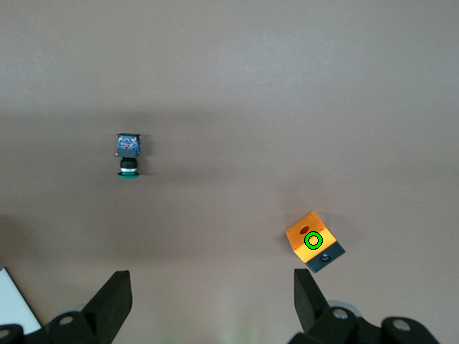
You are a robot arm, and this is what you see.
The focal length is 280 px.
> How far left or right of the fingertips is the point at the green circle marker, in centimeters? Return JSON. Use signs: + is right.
{"right_cm": 16.0}
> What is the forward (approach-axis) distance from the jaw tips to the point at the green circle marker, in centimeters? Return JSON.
{"result_cm": 31.6}
